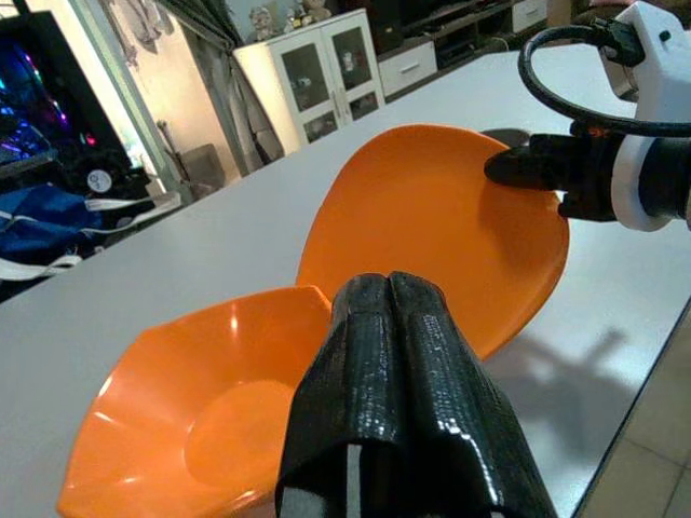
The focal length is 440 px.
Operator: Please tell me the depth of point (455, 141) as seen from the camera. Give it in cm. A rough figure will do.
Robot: Roughly 35 centimeters.
